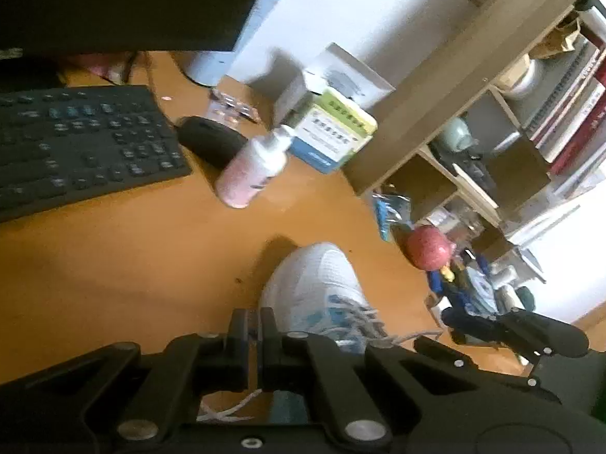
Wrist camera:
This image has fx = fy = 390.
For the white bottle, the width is 44 mm.
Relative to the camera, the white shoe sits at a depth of 353 mm.
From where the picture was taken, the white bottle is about 392 mm away.
